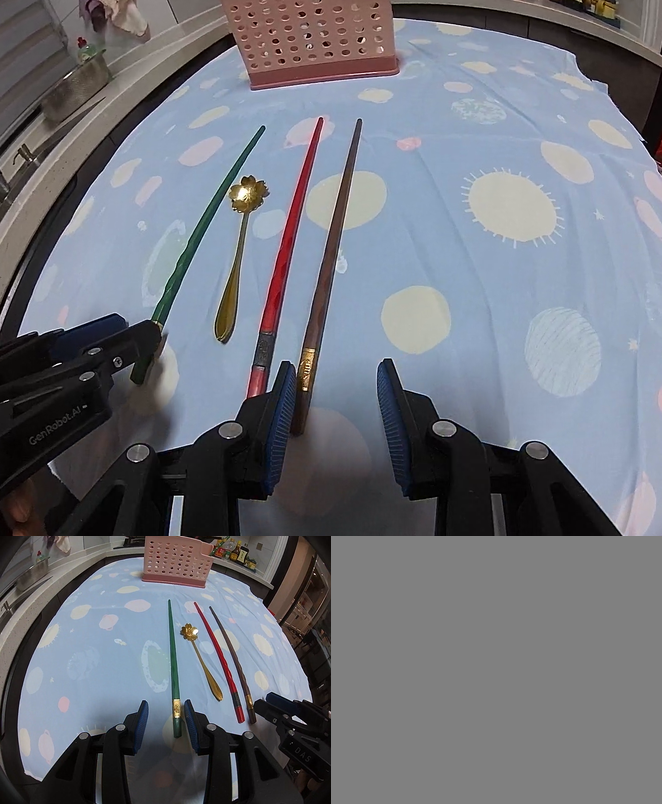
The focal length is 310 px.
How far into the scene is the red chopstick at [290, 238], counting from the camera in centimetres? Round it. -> about 19cm
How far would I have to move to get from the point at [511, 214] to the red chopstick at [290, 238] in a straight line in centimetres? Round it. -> about 14cm
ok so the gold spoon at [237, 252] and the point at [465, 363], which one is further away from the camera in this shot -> the gold spoon at [237, 252]
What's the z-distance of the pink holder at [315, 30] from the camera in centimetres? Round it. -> about 27cm
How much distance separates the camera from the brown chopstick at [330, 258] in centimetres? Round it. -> about 17cm
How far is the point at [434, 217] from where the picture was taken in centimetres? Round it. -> about 18cm
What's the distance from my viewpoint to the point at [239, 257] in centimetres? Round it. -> about 19cm
